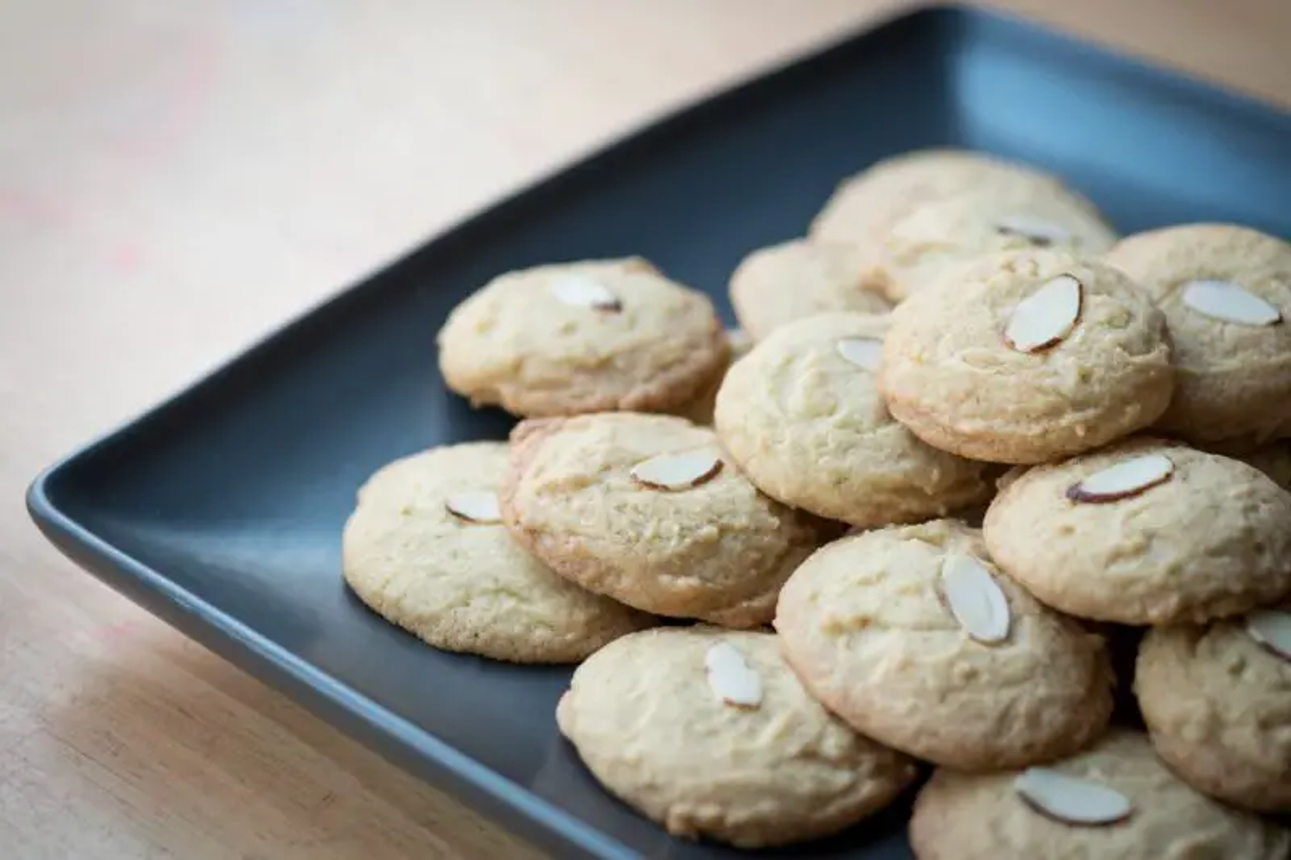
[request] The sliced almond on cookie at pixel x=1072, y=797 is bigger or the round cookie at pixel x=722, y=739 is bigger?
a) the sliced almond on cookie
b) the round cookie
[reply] b)
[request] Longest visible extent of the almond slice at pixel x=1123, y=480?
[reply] 0.016 m
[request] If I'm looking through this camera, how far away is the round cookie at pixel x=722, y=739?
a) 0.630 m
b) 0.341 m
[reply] b)
